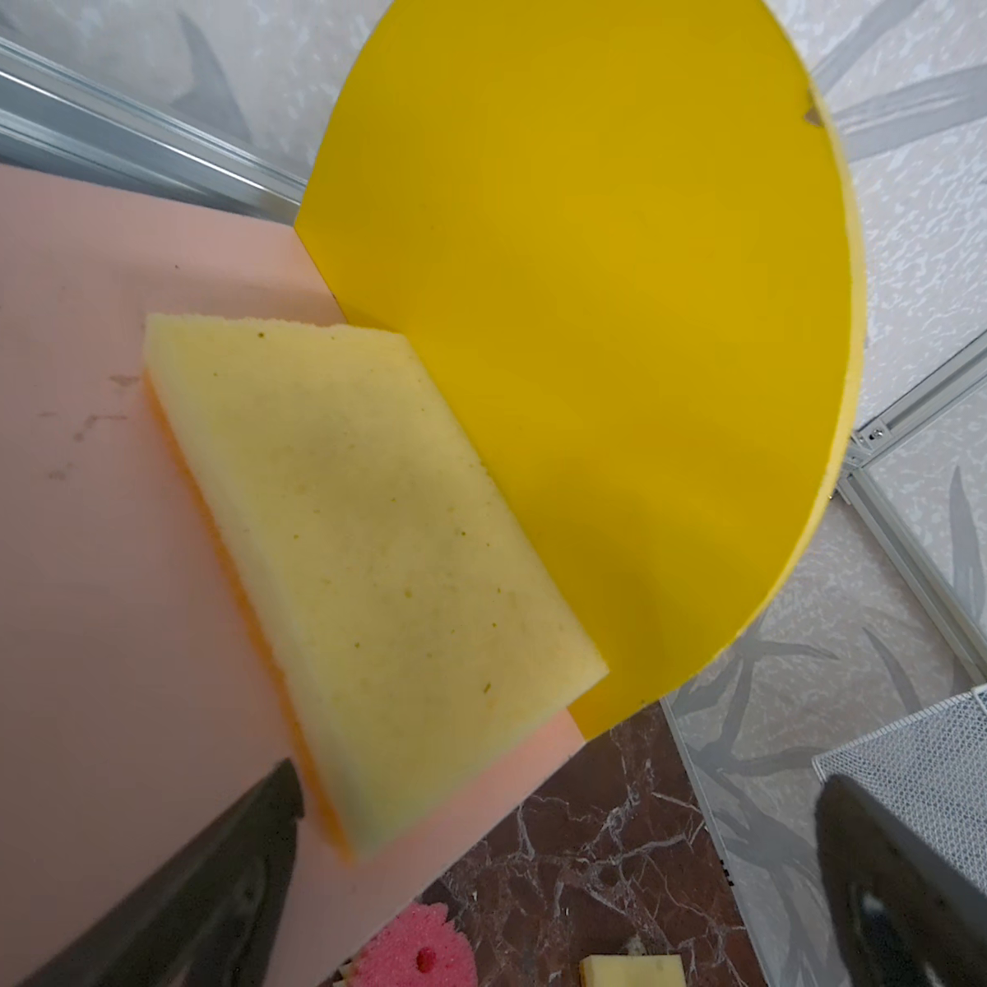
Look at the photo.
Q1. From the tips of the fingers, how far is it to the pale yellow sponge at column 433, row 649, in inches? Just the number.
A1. 1.5

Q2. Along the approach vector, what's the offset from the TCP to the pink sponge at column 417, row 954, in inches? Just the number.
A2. 6.8

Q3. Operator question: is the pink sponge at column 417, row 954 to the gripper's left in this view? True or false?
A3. true

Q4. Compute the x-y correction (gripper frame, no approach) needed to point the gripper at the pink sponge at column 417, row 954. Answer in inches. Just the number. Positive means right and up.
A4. [-4.0, -15.8]

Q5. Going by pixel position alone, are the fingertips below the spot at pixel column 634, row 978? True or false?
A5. false

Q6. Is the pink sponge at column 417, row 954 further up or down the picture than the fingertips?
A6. down

